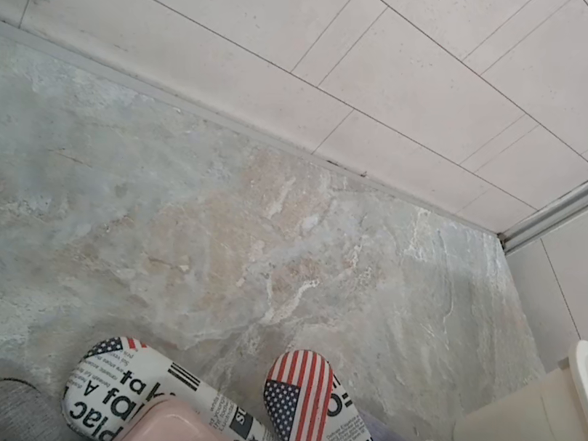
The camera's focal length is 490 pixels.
> In the actual world, the surface at column 421, row 365 is how far from the surface at column 581, row 331?
(A) 781 millimeters
(B) 364 millimeters
(C) 533 millimeters
(D) 249 millimeters
B
> From the viewpoint of this shot, is the surface at column 421, row 365 under 1000 millimeters away?
(A) Yes
(B) No
A
> At what distance from the camera does the surface at column 139, row 144 appear?
(A) 456 millimeters
(B) 719 millimeters
(C) 290 millimeters
A
> I'd like to know which is nearer the camera: the surface at column 581, row 331 or the surface at column 480, row 13.
(A) the surface at column 581, row 331
(B) the surface at column 480, row 13
B
> Does the camera see the surface at column 423, row 361 at a greater distance than the surface at column 570, row 330?
(A) Yes
(B) No
B
> Distance of the surface at column 151, row 14 from the lens?
(A) 699 millimeters
(B) 467 millimeters
(C) 312 millimeters
B
